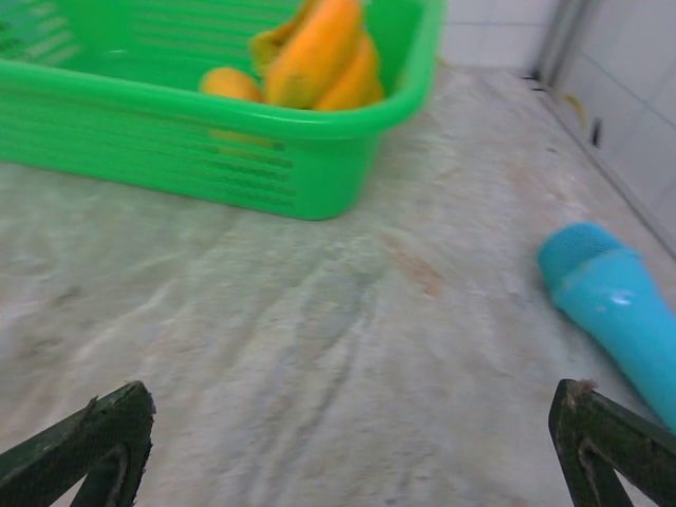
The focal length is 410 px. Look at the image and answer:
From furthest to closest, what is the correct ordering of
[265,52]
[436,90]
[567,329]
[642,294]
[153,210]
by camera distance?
[436,90], [265,52], [153,210], [567,329], [642,294]

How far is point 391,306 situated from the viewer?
23.8 centimetres

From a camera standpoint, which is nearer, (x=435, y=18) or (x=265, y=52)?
(x=435, y=18)

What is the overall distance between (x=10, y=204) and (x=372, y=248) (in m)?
0.25

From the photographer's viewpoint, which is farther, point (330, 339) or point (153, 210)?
point (153, 210)

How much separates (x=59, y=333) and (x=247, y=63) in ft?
1.04

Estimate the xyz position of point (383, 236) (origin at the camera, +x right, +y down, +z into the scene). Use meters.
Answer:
(0.028, -0.012, 0.277)

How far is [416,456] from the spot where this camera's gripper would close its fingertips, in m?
0.11

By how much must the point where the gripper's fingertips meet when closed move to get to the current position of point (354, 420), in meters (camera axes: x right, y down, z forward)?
(0.004, 0.043, 0.097)

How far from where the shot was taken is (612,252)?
0.688 ft

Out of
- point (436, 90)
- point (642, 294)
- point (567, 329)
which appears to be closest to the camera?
point (642, 294)

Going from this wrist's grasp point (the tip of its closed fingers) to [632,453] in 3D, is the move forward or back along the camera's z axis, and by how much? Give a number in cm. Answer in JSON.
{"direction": "back", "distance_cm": 2.7}

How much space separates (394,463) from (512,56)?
1.677 ft

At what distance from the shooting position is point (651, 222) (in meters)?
0.31

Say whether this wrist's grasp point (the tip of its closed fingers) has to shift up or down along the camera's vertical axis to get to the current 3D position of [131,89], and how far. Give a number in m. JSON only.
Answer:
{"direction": "up", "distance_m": 0.113}

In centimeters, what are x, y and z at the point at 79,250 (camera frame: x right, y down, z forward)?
(-16.2, -0.2, 25.3)

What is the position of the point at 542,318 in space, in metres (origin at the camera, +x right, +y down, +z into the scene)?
(0.116, 0.037, 0.238)

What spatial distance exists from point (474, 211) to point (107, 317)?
0.24m

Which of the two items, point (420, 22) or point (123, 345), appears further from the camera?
point (420, 22)

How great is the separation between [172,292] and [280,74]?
14.0cm

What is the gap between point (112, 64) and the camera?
16.41 inches

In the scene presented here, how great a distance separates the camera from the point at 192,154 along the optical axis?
0.25 metres

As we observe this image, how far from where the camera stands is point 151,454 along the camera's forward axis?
0.581 feet

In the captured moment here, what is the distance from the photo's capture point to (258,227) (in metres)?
0.28

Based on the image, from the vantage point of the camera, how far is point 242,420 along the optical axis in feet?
0.62

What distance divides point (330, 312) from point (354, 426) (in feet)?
0.21

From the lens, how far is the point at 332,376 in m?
0.21
